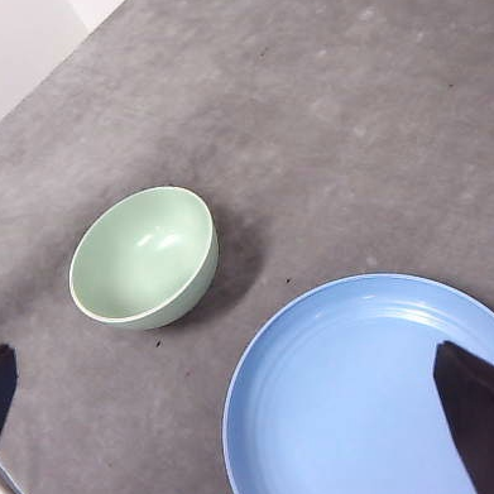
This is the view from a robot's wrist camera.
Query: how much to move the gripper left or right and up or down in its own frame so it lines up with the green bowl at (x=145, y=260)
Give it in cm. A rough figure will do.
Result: It's 7 centimeters left and 15 centimeters down.
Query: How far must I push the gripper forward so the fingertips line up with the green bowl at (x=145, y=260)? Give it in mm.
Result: About 385 millimeters, forward only.
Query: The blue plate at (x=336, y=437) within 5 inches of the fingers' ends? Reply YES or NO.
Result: NO.
